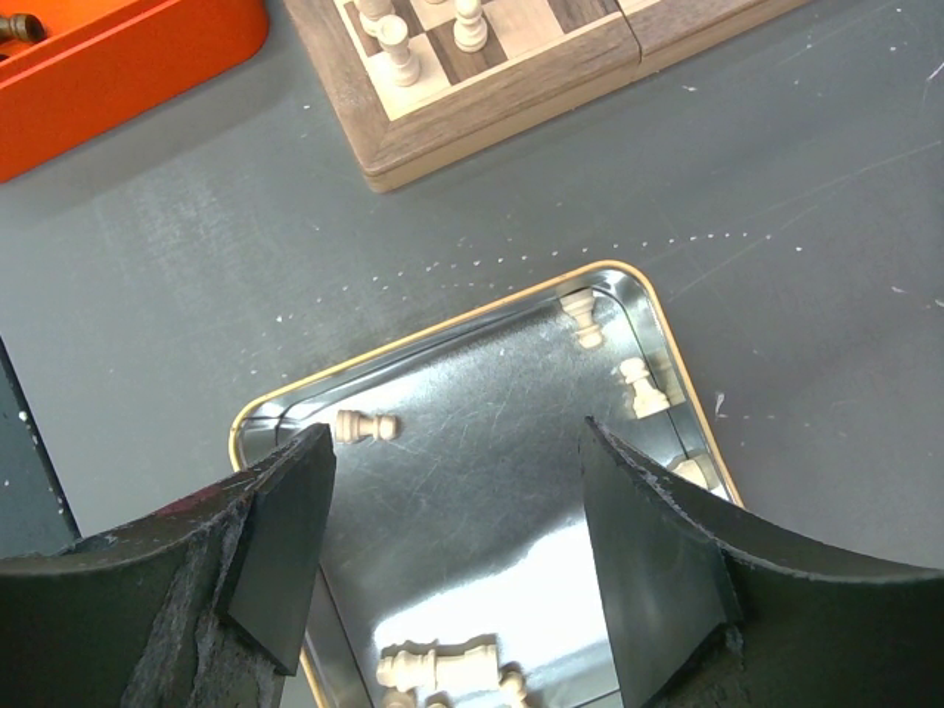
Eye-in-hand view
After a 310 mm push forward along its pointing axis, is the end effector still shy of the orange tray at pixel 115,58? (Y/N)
N

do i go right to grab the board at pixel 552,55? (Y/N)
Y

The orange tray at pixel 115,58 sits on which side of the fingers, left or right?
left

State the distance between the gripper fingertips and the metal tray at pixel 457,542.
142 mm

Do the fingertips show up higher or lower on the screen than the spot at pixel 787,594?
higher

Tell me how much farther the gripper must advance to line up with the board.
203 mm

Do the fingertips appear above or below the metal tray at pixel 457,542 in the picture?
above

